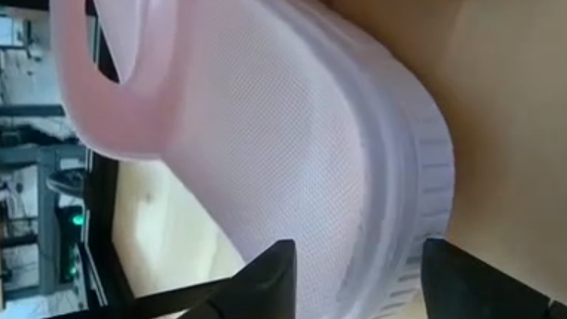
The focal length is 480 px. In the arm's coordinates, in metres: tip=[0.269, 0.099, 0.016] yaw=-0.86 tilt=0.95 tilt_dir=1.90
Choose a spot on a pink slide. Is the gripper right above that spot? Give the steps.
Pink slide: at (270, 165)
Spot straight below the gripper: (377, 260)
Error right in the picture ≈ -0.062 m
Error up in the picture ≈ 0.022 m
Picture right, in the arm's axes = (cos(yaw), sin(yaw)) = (cos(-0.86), sin(-0.86)) = (0.652, -0.758)
Picture up, in the arm's axes = (-sin(yaw), cos(yaw)) = (0.758, 0.652)
Move = error right × picture right + error up × picture up = -0.062 × (0.652, -0.758) + 0.022 × (0.758, 0.652) = (-0.024, 0.061) m
Goal = tip + move = (0.269, 0.099) + (-0.024, 0.061) = (0.245, 0.160) m
Distance to move = √((-0.024)² + 0.061²) = 0.066 m
Lined up (within 0.02 m)? 0.066 ≥ 0.02, so no
